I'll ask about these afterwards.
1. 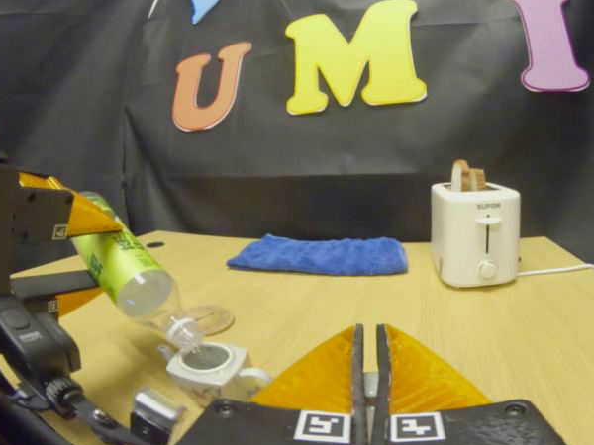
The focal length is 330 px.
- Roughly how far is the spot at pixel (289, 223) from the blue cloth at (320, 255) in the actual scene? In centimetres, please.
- Around 20.1 cm, point to point.
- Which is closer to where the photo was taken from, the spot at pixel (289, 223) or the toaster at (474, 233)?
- The toaster at (474, 233), by the look of it.
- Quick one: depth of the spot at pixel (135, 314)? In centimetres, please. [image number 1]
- 22.3 cm from the camera.
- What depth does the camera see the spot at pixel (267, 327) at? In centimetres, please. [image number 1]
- It's roughly 39.0 cm from the lens.
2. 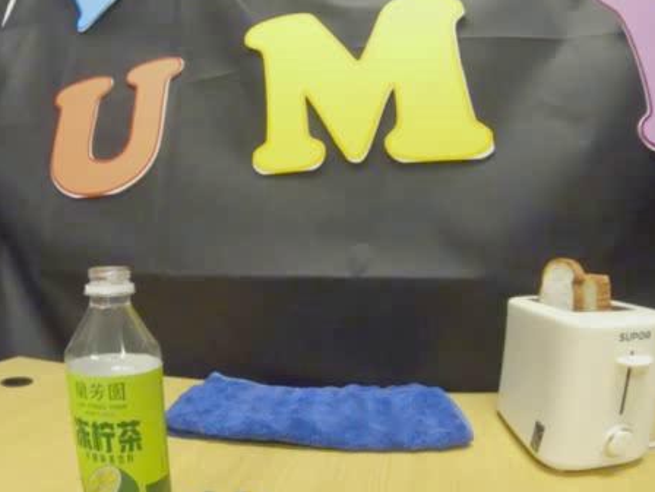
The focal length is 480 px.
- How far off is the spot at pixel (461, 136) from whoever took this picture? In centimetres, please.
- Its depth is about 60.1 cm.
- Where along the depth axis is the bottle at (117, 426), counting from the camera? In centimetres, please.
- 21.3 cm, roughly.
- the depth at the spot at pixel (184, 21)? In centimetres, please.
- About 77.6 cm from the camera.
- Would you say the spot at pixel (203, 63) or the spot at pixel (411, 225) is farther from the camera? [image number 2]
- The spot at pixel (203, 63) sits farther back.
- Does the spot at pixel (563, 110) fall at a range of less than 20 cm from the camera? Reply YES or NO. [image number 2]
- NO
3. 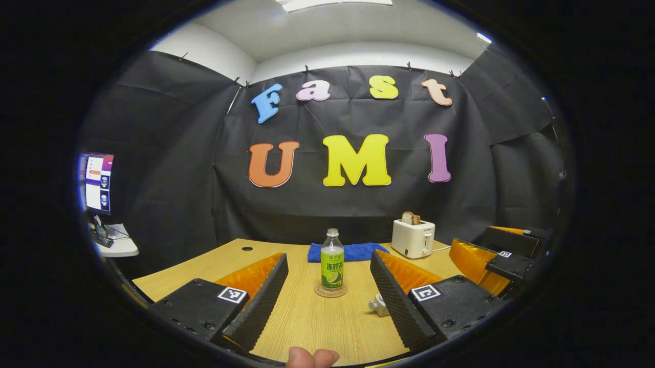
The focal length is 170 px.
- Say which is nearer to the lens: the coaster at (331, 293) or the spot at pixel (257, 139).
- The coaster at (331, 293).
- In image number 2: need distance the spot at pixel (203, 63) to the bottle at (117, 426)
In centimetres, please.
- Straight line: 72.5 cm.
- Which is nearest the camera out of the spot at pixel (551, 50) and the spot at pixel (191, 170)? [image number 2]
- The spot at pixel (551, 50) is nearer the lens.
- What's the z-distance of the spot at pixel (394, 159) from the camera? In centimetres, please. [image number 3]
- Estimated at 73.9 cm.
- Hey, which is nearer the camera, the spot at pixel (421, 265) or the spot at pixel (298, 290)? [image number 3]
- The spot at pixel (298, 290), by the look of it.
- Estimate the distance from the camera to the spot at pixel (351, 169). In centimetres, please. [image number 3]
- Roughly 75.3 cm.
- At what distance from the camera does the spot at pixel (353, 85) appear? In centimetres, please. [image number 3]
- About 83.6 cm from the camera.
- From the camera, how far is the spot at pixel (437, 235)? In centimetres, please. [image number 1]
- About 50.4 cm from the camera.
